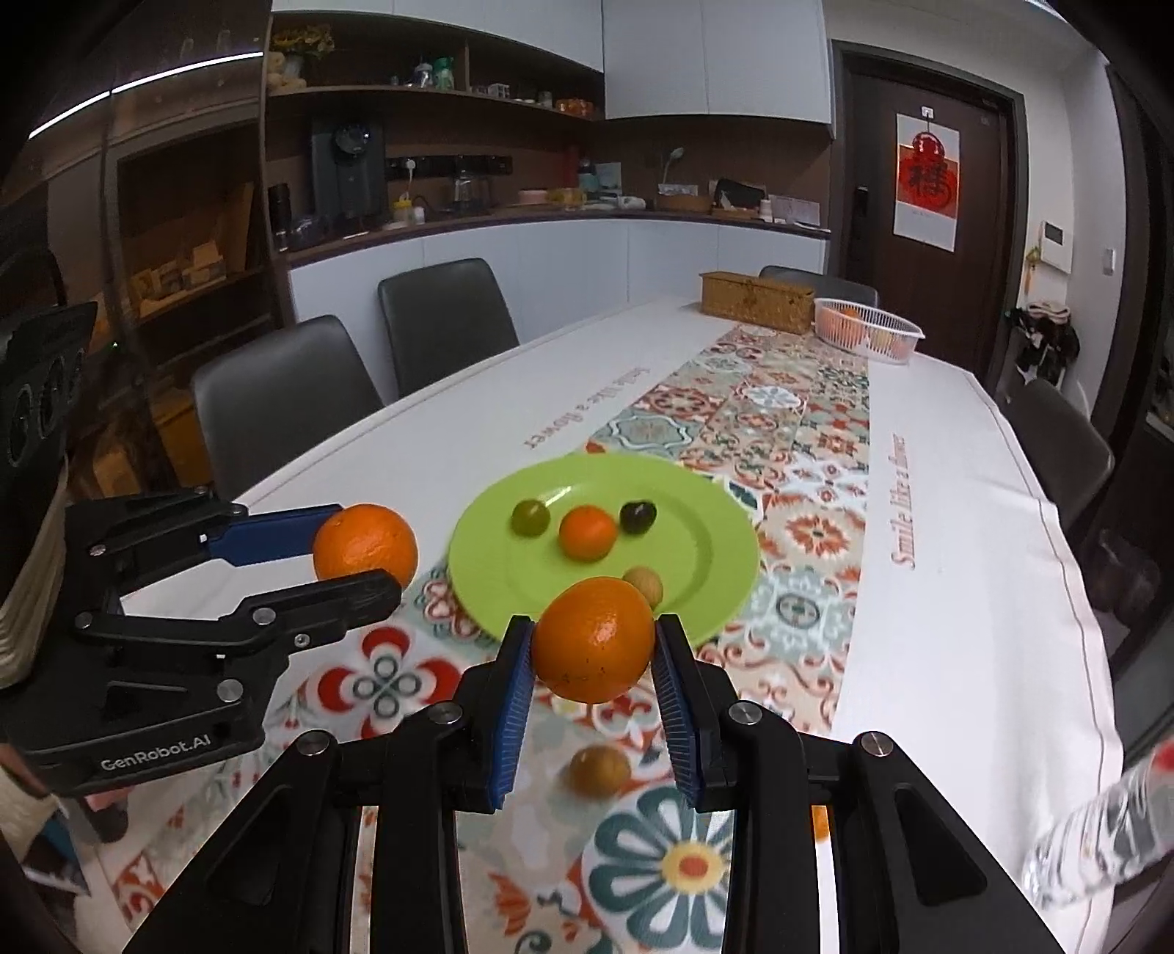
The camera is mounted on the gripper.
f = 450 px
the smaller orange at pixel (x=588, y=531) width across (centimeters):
4.0
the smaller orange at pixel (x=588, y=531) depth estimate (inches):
12.1
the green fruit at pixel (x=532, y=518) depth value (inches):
13.2
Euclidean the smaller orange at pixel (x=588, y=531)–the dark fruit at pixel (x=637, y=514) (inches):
1.7
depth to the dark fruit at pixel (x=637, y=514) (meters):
0.332
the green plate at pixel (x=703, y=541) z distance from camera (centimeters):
32.7
